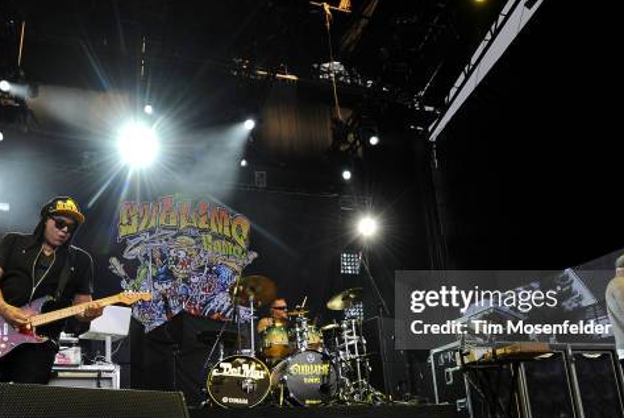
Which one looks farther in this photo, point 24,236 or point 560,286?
point 560,286

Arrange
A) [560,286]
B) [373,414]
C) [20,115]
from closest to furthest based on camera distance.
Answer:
[373,414]
[560,286]
[20,115]

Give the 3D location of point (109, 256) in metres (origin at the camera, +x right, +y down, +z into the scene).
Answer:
(-3.06, 0.72, 9.20)

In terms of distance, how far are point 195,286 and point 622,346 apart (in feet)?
21.5

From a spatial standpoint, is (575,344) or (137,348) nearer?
(575,344)

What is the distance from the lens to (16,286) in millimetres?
3328

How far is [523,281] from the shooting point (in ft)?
26.1

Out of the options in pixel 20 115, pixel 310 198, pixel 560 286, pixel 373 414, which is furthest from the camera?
pixel 310 198

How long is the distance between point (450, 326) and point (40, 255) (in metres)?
5.99

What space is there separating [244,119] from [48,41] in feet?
10.8

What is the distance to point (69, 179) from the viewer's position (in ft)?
30.6

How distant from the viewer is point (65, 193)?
9237mm

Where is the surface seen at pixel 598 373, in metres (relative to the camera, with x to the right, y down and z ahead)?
(2.52, 1.45, 5.26)

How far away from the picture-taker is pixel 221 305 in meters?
9.66

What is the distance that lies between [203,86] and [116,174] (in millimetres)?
2030

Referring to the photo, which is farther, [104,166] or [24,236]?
[104,166]

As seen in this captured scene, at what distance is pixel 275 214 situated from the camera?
10.4 m

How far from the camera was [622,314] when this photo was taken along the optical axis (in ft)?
15.1

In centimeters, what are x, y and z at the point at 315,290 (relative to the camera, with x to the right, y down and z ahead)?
(6, 137, 1010)

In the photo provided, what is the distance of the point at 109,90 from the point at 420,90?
5.13 metres

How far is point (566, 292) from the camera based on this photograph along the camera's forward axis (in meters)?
7.47

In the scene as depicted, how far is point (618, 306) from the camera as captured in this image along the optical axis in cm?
467

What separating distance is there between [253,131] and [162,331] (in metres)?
4.07
